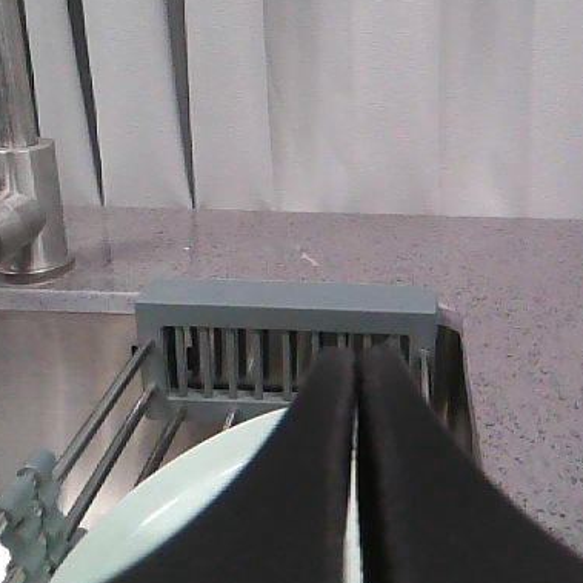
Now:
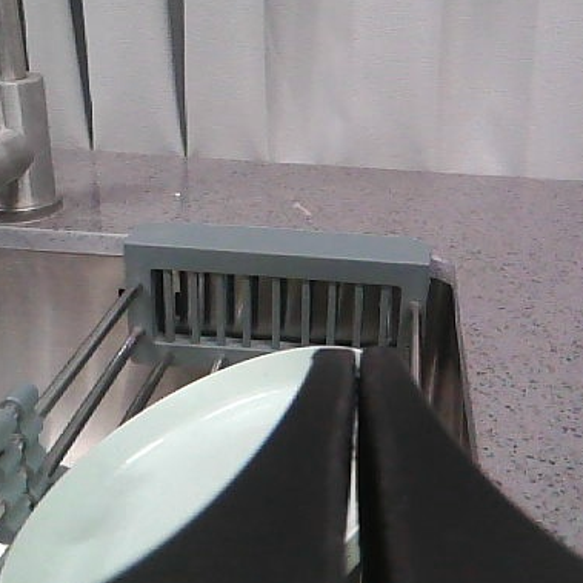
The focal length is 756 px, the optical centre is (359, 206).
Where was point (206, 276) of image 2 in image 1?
[217, 330]
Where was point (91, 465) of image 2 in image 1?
[109, 527]
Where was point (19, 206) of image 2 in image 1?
[32, 269]
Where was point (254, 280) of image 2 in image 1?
[264, 333]
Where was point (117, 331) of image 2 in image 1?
[131, 389]
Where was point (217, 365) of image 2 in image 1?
[230, 419]
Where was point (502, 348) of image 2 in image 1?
[510, 397]
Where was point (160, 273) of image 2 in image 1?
[172, 329]
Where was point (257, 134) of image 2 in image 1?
[263, 185]
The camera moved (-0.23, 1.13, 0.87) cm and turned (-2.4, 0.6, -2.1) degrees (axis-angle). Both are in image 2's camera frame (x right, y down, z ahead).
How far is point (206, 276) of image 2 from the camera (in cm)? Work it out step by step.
In image 1: (217, 330)
Lens distortion: small
With the camera's turn undone = (217, 330) rotated by (2.4, -0.6, 2.1) degrees = (206, 293)
Shift in y = 293 − 276 = 17 px
Pixels from centre = 293 − 206 = 87 px
Depth = (focal length × move down − pixels from centre × move ahead) / shift = (756 × 1.13 − 87 × 0.87) / 17 = (854.28 − 75.69) / 17 = 778.59 / 17 = 45.8 cm
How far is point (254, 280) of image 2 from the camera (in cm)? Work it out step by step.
In image 1: (264, 333)
Lens distortion: small
With the camera's turn undone = (264, 333) rotated by (2.4, -0.6, 2.1) degrees = (253, 297)
Shift in y = 297 − 280 = 17 px
Pixels from centre = 297 − 206 = 91 px
Depth = (focal length × move down − pixels from centre × move ahead) / shift = (756 × 1.13 − 91 × 0.87) / 17 = (854.28 − 79.17) / 17 = 775.11 / 17 = 45.6 cm
